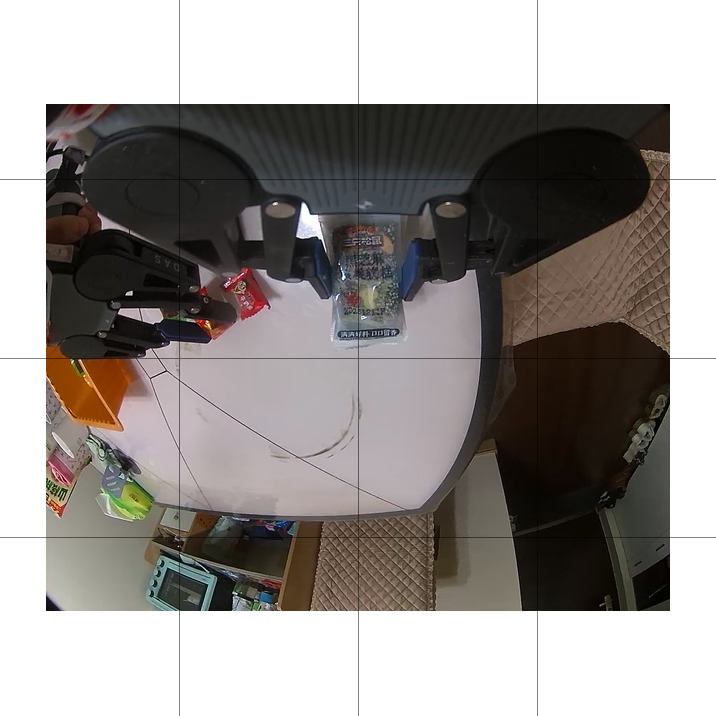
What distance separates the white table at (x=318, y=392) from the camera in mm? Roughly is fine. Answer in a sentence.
The white table at (x=318, y=392) has a depth from the camera of 284 millimetres.
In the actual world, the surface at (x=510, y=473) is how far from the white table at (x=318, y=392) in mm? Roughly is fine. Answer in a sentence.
A string stretched from the surface at (x=510, y=473) to the white table at (x=318, y=392) would measure 1681 millimetres.
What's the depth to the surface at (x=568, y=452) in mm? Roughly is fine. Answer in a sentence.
The surface at (x=568, y=452) sits 1402 millimetres from the camera.
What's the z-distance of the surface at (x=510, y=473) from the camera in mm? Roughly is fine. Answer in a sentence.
From the look of it, the surface at (x=510, y=473) is 1529 millimetres from the camera.
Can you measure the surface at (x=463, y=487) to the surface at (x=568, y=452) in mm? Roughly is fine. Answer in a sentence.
The distance from the surface at (x=463, y=487) to the surface at (x=568, y=452) is 793 millimetres.
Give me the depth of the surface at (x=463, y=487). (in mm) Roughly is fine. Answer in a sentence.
Seen from the camera, the surface at (x=463, y=487) lies at a depth of 1242 millimetres.
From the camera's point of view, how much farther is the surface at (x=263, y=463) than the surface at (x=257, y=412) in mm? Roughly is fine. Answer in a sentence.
With the surface at (x=257, y=412) set to zero depth, the surface at (x=263, y=463) sits at 61 millimetres.
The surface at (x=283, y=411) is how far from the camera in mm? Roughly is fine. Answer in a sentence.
The z-distance from the camera to the surface at (x=283, y=411) is 305 millimetres.
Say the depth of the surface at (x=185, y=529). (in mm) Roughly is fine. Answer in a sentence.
Seen from the camera, the surface at (x=185, y=529) lies at a depth of 998 millimetres.
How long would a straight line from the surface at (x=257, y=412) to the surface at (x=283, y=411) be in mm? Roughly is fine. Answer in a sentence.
Going straight from the surface at (x=257, y=412) to the surface at (x=283, y=411) covers 34 millimetres.
